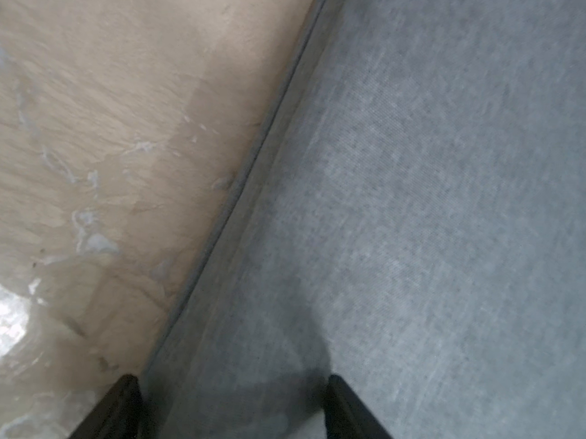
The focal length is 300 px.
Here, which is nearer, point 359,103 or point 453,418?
point 359,103

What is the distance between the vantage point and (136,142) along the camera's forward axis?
0.09 meters

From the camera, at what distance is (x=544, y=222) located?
126mm

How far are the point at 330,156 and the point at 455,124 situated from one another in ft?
0.14

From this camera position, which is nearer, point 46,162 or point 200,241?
point 46,162

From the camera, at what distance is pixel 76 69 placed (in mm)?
81

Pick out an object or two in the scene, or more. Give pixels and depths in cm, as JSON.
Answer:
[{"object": "worktop", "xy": [4, 147], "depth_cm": 7.3}]

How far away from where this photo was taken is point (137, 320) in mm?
95

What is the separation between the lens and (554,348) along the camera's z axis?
0.450 feet

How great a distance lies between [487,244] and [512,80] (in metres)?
0.05

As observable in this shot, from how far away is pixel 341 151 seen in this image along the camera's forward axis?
0.09m

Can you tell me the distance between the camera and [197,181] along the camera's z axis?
103 mm

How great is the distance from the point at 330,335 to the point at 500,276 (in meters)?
0.07

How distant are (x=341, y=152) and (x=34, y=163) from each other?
0.09 m

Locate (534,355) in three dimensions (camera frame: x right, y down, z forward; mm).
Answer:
(88, 48, 132)

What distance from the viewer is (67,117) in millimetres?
80

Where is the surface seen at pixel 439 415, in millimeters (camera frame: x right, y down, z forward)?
(49, 63, 114)

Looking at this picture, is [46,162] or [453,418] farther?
[453,418]
